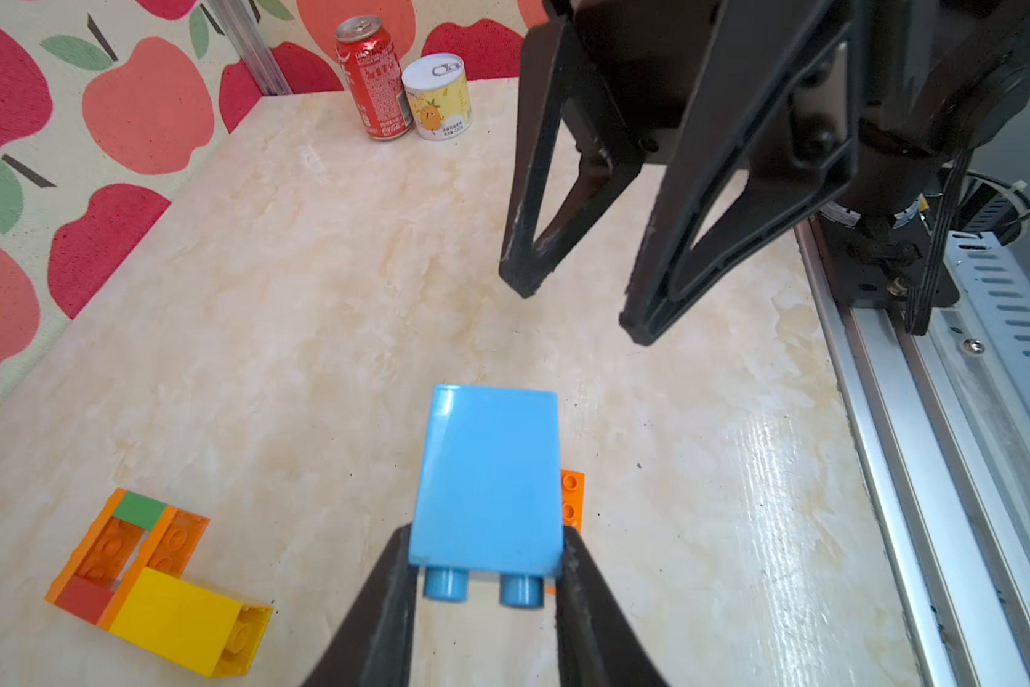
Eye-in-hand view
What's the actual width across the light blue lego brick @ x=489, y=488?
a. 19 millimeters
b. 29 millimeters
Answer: b. 29 millimeters
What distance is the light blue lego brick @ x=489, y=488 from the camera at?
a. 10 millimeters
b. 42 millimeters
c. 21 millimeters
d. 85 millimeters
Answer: d. 85 millimeters
